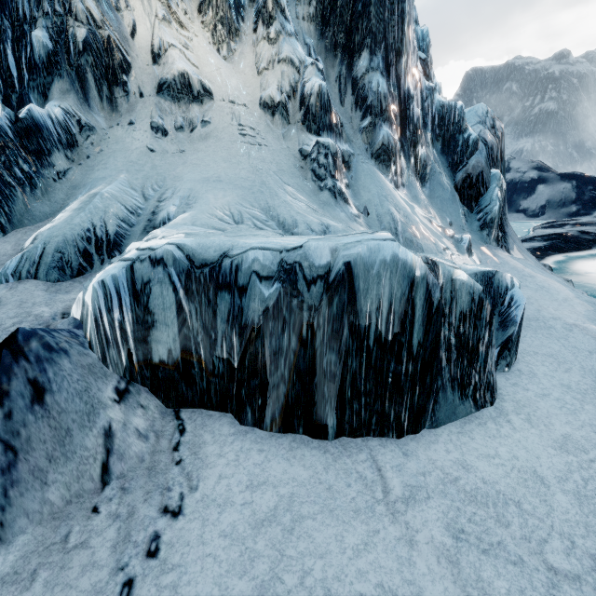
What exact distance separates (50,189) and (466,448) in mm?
4955

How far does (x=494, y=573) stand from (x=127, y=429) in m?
2.27

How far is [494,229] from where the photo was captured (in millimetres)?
7332

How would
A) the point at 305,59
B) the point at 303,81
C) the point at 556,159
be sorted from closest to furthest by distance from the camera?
the point at 303,81 → the point at 305,59 → the point at 556,159

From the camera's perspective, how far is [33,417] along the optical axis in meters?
1.57

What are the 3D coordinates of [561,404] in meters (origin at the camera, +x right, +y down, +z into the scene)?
(2.67, 1.08, 3.02)

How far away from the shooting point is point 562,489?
7.23 feet

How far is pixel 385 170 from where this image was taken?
6.25 metres

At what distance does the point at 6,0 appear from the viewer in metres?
3.91

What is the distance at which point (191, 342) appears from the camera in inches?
78.4

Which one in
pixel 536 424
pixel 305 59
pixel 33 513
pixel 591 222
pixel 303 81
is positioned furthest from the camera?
pixel 591 222

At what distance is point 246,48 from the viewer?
5652 mm

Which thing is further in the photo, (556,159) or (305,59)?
(556,159)

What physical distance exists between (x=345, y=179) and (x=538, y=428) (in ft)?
14.8

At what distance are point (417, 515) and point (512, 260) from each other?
6936mm

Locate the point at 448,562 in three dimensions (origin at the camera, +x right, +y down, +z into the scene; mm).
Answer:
(846, 1486, 1677)

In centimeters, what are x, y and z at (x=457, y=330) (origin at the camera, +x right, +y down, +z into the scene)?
(131, 26, 244)

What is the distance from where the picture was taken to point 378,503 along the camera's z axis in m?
1.86

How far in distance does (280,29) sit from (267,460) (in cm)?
724

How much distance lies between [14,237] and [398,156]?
6.60 metres

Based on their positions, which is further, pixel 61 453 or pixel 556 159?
pixel 556 159

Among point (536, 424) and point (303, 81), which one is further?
point (303, 81)

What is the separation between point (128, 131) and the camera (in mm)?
4277
